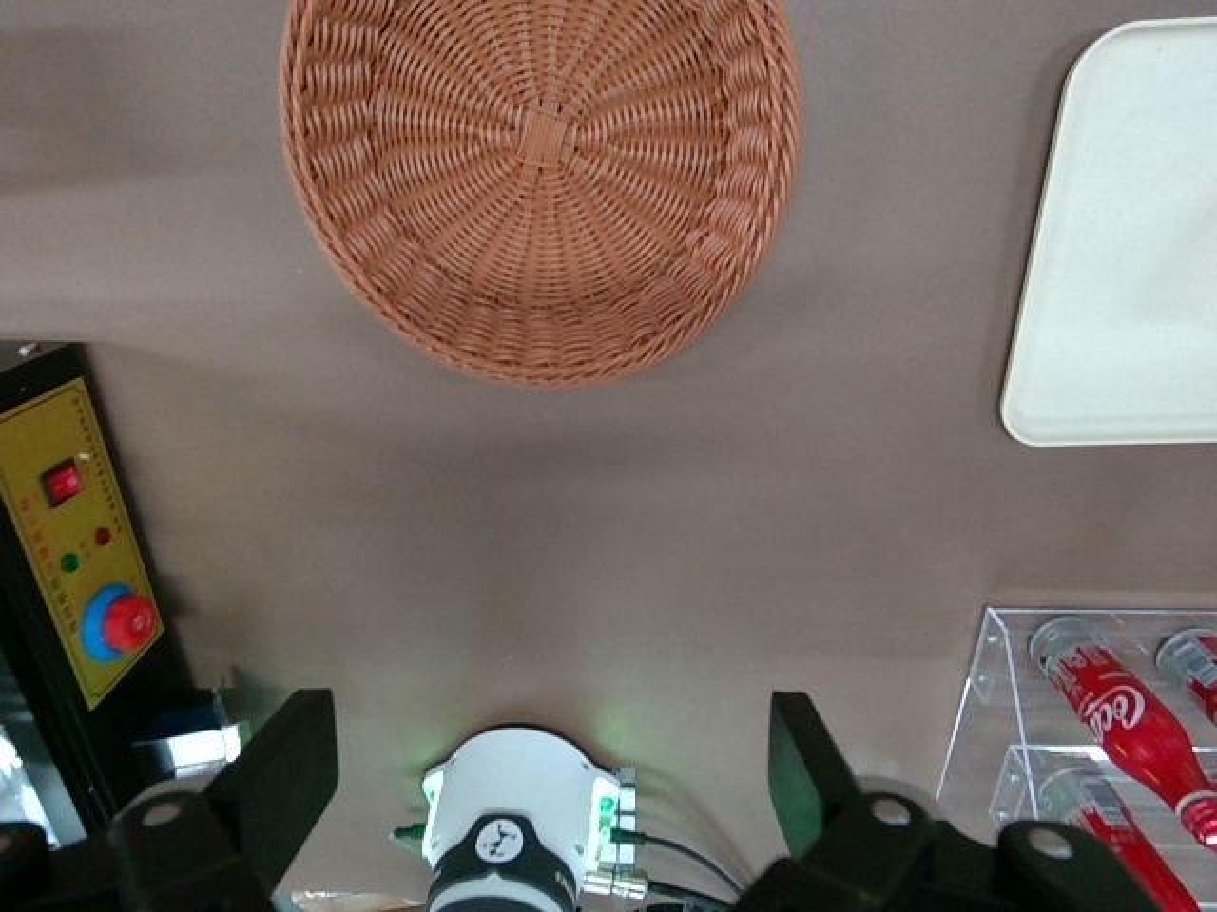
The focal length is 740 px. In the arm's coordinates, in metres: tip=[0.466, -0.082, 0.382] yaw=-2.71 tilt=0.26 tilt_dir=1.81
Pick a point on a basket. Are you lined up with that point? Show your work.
Basket: at (537, 181)
Where the gripper would land: (617, 326)
Offset right in the image: about -0.051 m
Offset up in the image: about 0.090 m
Image right, in the arm's axes = (cos(yaw), sin(yaw)) = (cos(-2.71), sin(-2.71)) = (-0.908, -0.418)
Image up, in the arm's axes = (-sin(yaw), cos(yaw)) = (0.418, -0.908)
Move = offset right * image right + offset up * image up = -0.051 * (-0.908, -0.418) + 0.090 * (0.418, -0.908) = (0.084, -0.060) m
Target = tip + move = (0.466, -0.082) + (0.084, -0.060) = (0.550, -0.142) m
Length of the move = sqrt(0.084^2 + (-0.060)^2) = 0.103 m
Lined up (within 0.02 m)? 0.103 >= 0.02, so no
